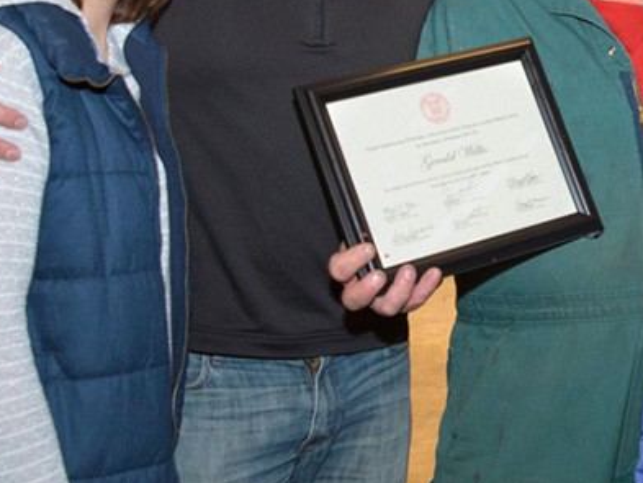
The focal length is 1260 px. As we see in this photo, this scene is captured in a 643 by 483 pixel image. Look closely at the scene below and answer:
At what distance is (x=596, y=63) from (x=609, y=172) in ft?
0.59

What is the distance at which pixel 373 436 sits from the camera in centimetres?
222

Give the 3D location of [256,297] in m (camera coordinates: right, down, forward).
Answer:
(-0.10, 0.09, 2.09)

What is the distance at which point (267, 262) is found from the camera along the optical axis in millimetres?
2103

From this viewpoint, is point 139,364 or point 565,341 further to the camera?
point 565,341

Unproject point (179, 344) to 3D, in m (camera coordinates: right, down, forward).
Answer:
(-0.19, 0.14, 1.79)

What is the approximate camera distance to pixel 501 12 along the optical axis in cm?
203

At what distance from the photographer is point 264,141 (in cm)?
209

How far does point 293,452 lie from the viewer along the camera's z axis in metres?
2.16

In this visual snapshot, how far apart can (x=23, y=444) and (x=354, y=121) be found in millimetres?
635

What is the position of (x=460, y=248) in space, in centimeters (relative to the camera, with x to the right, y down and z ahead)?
(20, 1, 185)

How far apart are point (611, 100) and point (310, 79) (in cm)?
49

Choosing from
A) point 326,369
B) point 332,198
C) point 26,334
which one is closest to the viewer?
point 26,334

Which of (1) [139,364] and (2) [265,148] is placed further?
(2) [265,148]

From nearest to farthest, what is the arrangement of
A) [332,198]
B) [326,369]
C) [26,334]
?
[26,334]
[332,198]
[326,369]

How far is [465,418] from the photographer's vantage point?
2.08 meters

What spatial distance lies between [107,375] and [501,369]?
2.28 feet

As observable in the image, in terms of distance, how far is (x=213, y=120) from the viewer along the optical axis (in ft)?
6.87

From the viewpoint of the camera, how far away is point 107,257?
158 centimetres

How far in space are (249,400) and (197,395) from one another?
84mm

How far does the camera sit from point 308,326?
2102mm

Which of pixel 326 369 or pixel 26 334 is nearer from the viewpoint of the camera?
pixel 26 334

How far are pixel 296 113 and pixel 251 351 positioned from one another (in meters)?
0.41
